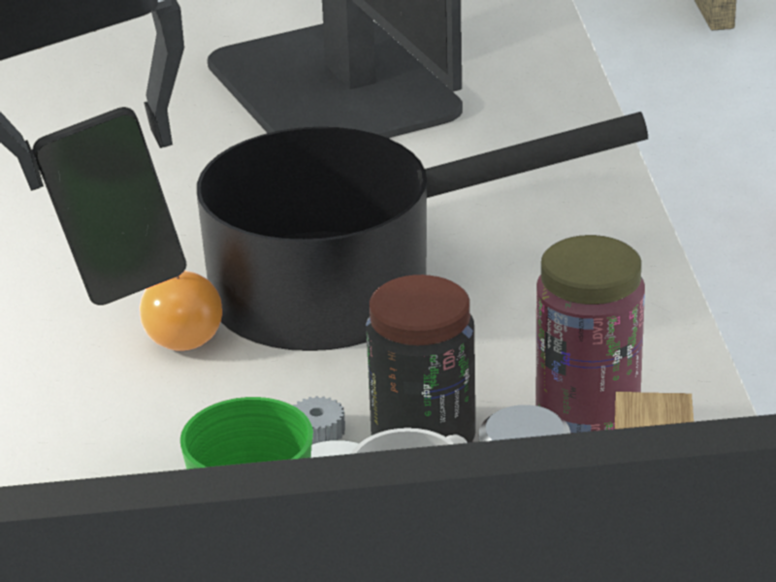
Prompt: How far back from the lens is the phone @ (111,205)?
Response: 1.34m

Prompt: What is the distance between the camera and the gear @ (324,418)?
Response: 1.44m

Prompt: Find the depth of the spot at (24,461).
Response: 1.43m

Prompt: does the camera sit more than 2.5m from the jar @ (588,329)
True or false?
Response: false

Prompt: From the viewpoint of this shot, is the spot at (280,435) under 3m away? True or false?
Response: true

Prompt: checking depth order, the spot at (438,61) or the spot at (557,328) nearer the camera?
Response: the spot at (557,328)

